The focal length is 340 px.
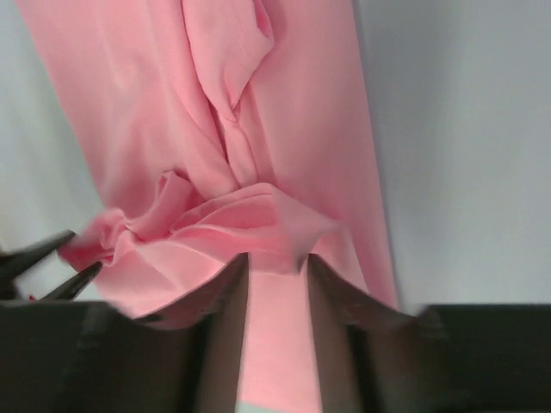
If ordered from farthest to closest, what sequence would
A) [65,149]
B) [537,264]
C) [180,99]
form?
[65,149] > [180,99] > [537,264]

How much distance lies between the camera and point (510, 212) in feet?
0.46

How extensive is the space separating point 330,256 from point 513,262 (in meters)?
0.08

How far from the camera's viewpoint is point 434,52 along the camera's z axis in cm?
13.2

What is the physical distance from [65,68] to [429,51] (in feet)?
0.74

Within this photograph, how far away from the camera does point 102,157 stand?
23.8 cm

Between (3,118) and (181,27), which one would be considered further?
(3,118)

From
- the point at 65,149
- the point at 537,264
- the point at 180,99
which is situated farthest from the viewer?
the point at 65,149

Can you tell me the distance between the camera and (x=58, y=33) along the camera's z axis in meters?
0.21

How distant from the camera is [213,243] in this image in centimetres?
18.1

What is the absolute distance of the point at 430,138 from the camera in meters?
0.14

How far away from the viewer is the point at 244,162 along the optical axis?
177 millimetres

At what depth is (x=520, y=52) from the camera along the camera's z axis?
4.73 inches

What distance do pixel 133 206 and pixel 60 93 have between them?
104 mm

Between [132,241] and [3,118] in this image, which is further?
[3,118]

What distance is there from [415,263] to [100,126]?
0.717 ft

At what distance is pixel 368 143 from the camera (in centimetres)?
15.4

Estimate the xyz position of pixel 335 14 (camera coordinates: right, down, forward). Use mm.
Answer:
(23, -81, 138)

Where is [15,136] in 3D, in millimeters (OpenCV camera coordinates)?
(-243, -67, 306)

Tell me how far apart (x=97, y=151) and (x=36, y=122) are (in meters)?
0.09

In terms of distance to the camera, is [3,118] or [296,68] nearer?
[296,68]

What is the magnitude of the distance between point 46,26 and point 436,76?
0.24 meters

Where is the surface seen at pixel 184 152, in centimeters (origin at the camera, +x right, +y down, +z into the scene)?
(-5.5, -3.3, 19.4)
